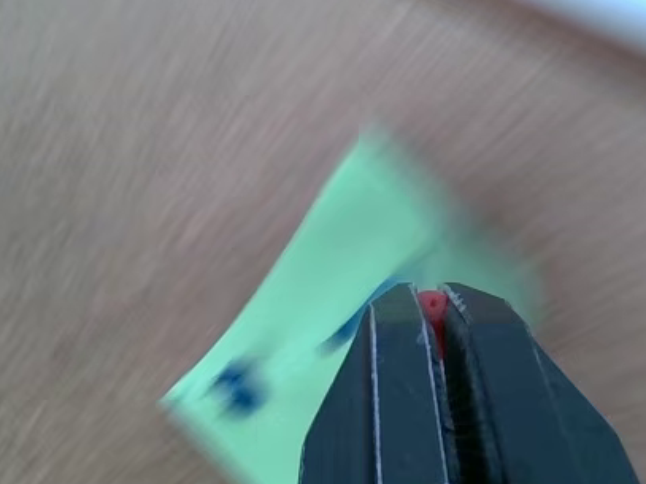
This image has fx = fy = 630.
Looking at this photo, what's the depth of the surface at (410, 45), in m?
I'd estimate 0.196 meters.
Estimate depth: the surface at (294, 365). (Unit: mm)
I'd say 138 millimeters.
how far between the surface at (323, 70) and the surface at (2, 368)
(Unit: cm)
roughly 12.1 centimeters
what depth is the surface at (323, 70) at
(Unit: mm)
194 millimeters from the camera.
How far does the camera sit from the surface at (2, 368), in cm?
That's 14.9 centimeters.
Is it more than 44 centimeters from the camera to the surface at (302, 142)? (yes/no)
no
